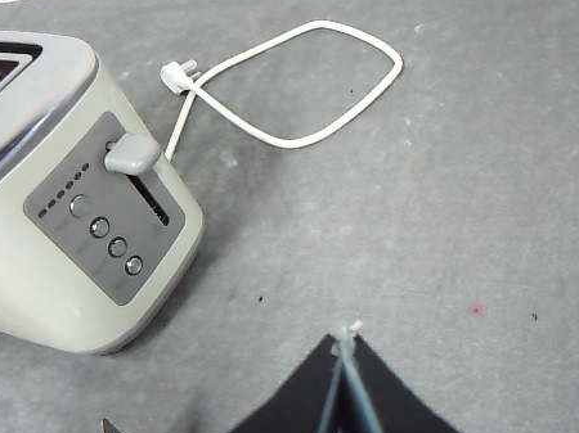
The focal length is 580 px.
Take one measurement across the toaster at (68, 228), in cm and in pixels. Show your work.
Real span ≈ 21.2 cm
Endpoints: (68, 36), (68, 351)
Span in pixels = 351 - 36 = 315 px
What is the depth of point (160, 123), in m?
0.61
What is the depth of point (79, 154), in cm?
34.6
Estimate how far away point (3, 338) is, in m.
0.47
